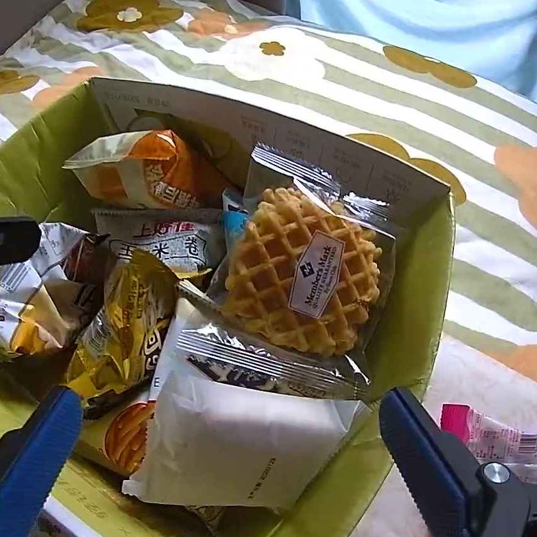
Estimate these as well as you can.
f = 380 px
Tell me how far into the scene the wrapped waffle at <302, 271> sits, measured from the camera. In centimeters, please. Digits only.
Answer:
19.0
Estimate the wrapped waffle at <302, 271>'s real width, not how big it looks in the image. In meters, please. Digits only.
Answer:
0.078
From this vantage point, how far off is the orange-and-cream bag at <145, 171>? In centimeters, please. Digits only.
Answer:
23.6
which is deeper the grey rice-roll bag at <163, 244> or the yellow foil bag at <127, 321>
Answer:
grey rice-roll bag
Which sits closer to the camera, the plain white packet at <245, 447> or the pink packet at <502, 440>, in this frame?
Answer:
plain white packet
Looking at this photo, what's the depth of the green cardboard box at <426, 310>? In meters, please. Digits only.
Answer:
0.168
